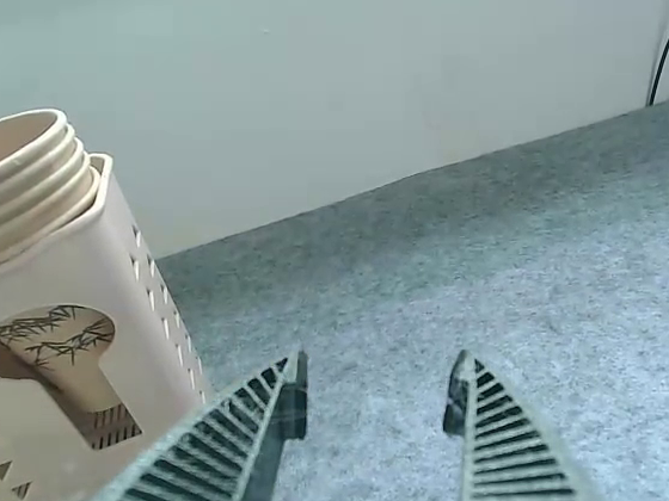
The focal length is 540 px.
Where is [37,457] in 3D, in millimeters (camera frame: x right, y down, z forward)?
(-125, 87, 226)

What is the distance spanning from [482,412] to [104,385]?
0.176m

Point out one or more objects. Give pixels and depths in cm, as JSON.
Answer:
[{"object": "pale wall", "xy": [304, 74], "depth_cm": 44.0}]

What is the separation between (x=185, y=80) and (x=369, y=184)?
183 millimetres

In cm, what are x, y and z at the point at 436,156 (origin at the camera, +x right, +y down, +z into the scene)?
(9.6, -8.8, 50.7)

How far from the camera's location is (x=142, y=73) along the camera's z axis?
1.347ft

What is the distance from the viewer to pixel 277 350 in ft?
1.142

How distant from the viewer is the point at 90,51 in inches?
15.53

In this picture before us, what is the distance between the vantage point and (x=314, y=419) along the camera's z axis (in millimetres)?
294

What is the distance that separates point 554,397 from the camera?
0.896 feet

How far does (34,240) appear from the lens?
0.182m

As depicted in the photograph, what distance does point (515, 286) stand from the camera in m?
0.351

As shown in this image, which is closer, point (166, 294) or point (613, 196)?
point (166, 294)

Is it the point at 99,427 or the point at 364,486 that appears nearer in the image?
the point at 99,427

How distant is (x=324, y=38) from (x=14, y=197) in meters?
0.311

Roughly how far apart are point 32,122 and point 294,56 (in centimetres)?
25.2

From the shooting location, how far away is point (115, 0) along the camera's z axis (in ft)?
1.257

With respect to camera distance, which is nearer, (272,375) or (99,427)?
(272,375)
